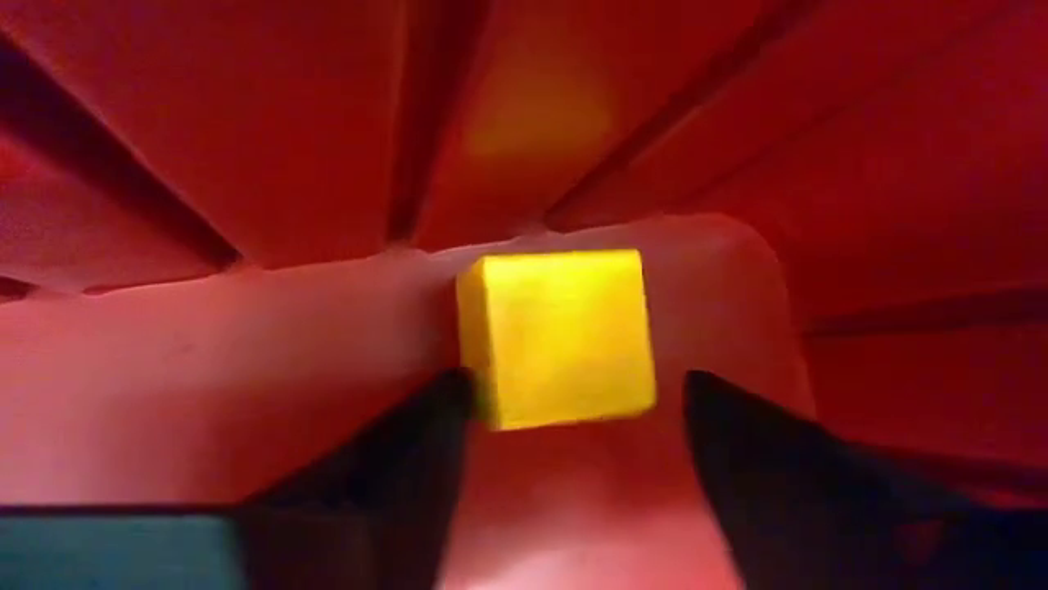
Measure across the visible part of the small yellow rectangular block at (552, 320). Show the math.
Real size ≈ 3.3 cm
Endpoints: (545, 254), (564, 422)
Size in the image = √((564 - 545)² + (422 - 254)²) = 169 px
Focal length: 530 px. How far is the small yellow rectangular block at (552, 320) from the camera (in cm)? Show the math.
Depth = focal length × real size / size in the image = 530 × 3.3 / 169 = 10.3 cm
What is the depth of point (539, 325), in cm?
10.3
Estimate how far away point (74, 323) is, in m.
0.101
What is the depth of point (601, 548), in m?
0.124
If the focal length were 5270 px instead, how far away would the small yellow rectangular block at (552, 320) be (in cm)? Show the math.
Depth = focal length × real size / size in the image = 5270 × 3.3 / 169 = 102.9 cm
